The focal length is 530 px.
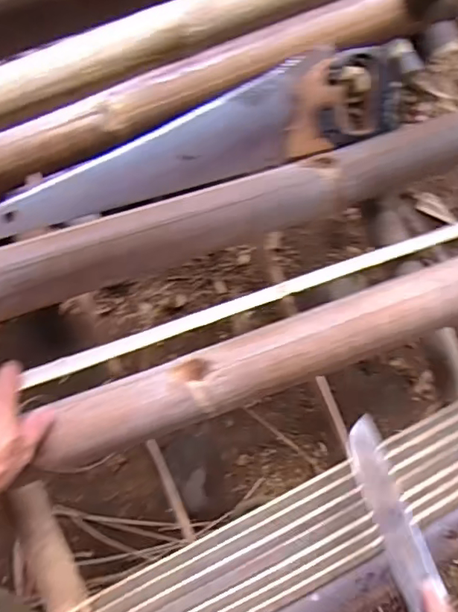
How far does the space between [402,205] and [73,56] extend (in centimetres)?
74.6

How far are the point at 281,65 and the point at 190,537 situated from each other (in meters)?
0.570

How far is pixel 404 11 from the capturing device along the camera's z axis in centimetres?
64.8

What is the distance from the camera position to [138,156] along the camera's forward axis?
1.958 ft

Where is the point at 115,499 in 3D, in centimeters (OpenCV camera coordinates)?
(-19.4, 32.9, 89.6)

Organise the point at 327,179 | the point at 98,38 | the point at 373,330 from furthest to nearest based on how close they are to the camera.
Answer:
the point at 327,179, the point at 373,330, the point at 98,38

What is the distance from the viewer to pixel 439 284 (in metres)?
0.551

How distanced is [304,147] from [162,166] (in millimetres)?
170

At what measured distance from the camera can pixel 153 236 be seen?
1.761 ft

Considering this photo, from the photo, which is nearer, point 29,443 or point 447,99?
point 29,443

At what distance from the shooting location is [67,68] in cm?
44.9

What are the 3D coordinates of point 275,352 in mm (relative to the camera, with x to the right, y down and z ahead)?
(46, 47, 526)

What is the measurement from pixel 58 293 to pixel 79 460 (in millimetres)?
164

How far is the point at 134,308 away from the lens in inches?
35.84

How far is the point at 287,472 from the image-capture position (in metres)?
0.953

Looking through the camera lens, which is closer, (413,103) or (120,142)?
(120,142)

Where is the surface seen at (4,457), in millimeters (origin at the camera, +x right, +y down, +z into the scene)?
(-184, 124, 430)

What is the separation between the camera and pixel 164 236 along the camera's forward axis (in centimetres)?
54.5

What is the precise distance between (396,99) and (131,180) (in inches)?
24.79

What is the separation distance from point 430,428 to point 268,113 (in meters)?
0.423

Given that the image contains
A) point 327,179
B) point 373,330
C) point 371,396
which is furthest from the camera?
point 371,396

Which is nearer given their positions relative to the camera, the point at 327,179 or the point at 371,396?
the point at 327,179

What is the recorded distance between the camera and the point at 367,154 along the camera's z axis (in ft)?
1.977
